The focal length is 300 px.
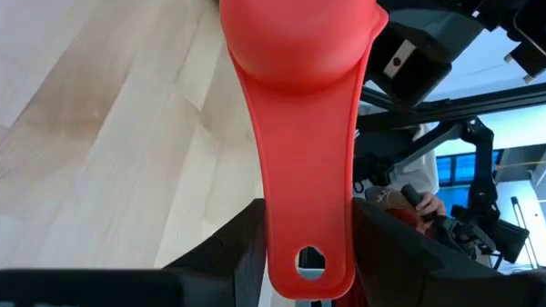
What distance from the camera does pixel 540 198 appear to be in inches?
142.13

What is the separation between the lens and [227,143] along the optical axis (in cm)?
38.7

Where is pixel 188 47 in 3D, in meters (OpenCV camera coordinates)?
(-0.097, -0.122, 0.343)

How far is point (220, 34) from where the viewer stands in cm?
40.5

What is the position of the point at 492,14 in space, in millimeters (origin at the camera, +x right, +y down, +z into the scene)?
(129, -82, 170)

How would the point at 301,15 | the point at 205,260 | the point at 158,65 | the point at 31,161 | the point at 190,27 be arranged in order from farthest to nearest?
the point at 190,27, the point at 158,65, the point at 31,161, the point at 301,15, the point at 205,260

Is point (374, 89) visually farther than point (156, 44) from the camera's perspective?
Yes

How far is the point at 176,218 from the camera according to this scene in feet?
0.959

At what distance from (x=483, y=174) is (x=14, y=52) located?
776 millimetres

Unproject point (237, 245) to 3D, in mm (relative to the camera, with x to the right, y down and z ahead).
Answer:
(-8, 22, 69)

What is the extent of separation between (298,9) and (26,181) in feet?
0.643

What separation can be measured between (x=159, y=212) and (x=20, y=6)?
0.589 ft

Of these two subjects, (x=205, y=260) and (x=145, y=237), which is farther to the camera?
(x=145, y=237)

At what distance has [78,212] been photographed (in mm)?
210

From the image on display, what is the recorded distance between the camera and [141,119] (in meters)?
0.270

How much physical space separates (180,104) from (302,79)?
0.240m

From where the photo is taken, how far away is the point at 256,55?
0.339 ft

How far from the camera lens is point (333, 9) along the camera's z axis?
0.094m

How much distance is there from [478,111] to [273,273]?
2.025ft

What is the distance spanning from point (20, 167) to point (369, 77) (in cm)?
24.2

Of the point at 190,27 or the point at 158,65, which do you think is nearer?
the point at 158,65

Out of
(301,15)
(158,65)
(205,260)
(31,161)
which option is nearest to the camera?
(205,260)

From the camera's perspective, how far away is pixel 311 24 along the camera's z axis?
9.6 cm
